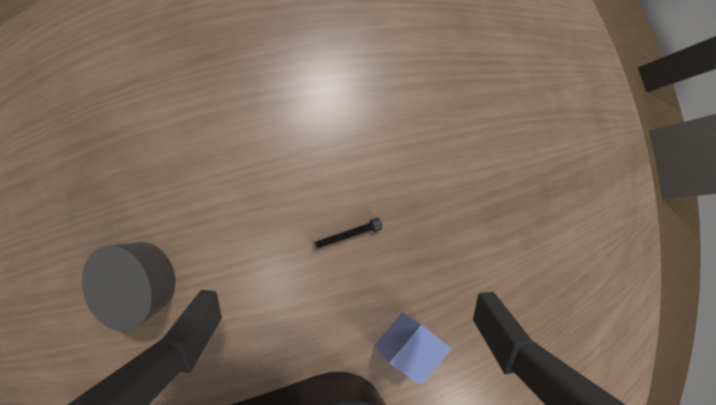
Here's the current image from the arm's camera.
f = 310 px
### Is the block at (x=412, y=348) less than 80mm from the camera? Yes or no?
no

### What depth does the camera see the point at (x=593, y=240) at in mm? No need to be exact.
The point at (x=593, y=240) sits about 233mm away.

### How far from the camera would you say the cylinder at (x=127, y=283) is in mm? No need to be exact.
Depth: 111mm.

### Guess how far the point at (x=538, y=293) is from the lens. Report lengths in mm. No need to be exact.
210mm.

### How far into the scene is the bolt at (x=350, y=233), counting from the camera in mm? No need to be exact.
I'd estimate 171mm.

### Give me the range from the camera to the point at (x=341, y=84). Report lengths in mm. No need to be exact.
181mm.

